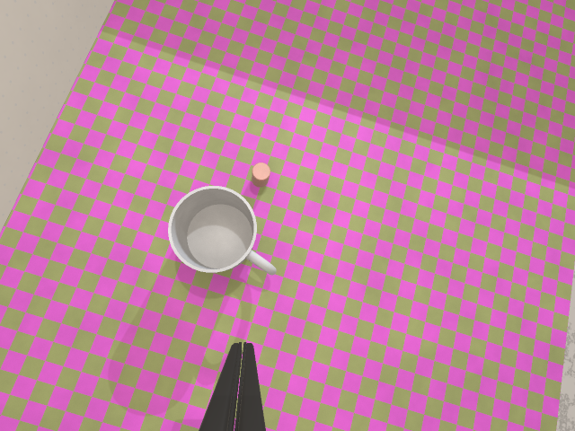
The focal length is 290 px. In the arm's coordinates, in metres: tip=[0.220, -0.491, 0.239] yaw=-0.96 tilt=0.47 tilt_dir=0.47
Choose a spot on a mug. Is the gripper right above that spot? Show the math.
Mug: at (215, 231)
Spot straight below the gripper: (245, 291)
Offset right in the image ~ -0.040 m
Offset up in the image ~ 0.076 m
Image right, in the arm's axes = (cos(yaw), sin(yaw)) = (cos(-0.96), sin(-0.96)) = (0.574, -0.819)
Image up, in the arm's axes = (-sin(yaw), cos(yaw)) = (0.819, 0.574)
Move = offset right * image right + offset up * image up = -0.040 * (0.574, -0.819) + 0.076 * (0.819, 0.574) = (0.039, 0.076) m
Goal = tip + move = (0.220, -0.491) + (0.039, 0.076) = (0.259, -0.415) m
Distance to move = sqrt(0.039**2 + 0.076**2) = 0.085 m
Lined up (within 0.02 m)? 0.085 >= 0.02, so no
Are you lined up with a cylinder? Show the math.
Cylinder: at (260, 174)
Spot straight below the gripper: (245, 291)
Offset right in the image ~ 0.017 m
Offset up in the image ~ 0.142 m
Image right, in the arm's axes = (cos(yaw), sin(yaw)) = (cos(-0.96), sin(-0.96)) = (0.574, -0.819)
Image up, in the arm's axes = (-sin(yaw), cos(yaw)) = (0.819, 0.574)
Move = offset right * image right + offset up * image up = 0.017 * (0.574, -0.819) + 0.142 * (0.819, 0.574) = (0.126, 0.068) m
Goal = tip + move = (0.220, -0.491) + (0.126, 0.068) = (0.346, -0.423) m
Distance to move = sqrt(0.126**2 + 0.068**2) = 0.143 m
Lined up (within 0.02 m)? 0.143 >= 0.02, so no
